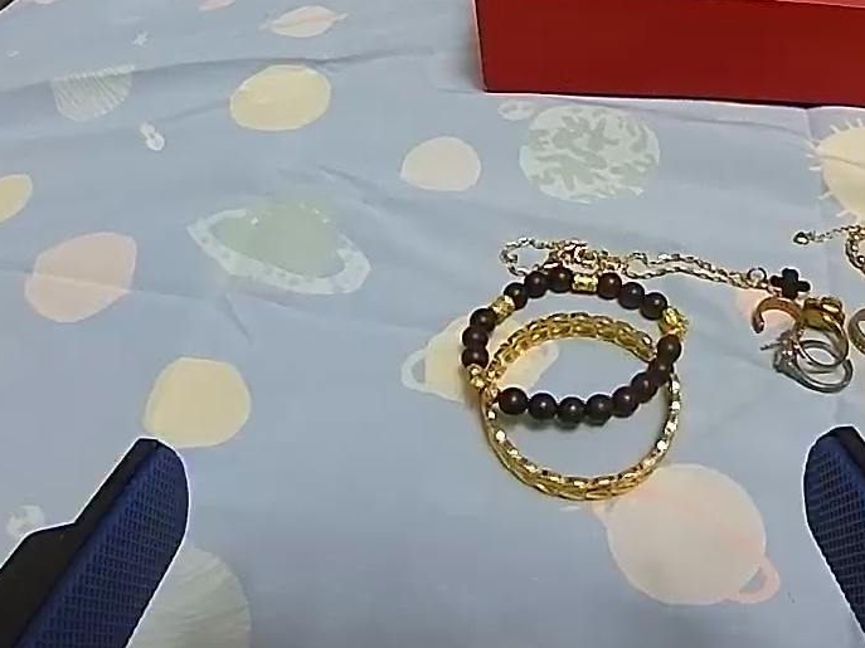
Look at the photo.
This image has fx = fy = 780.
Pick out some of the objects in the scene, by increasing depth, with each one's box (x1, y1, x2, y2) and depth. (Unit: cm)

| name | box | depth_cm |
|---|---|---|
| gold bangle bracelet | [466, 312, 681, 501] | 22.3 |
| silver ring | [773, 330, 855, 394] | 22.5 |
| dark beaded bracelet | [461, 260, 685, 427] | 23.3 |

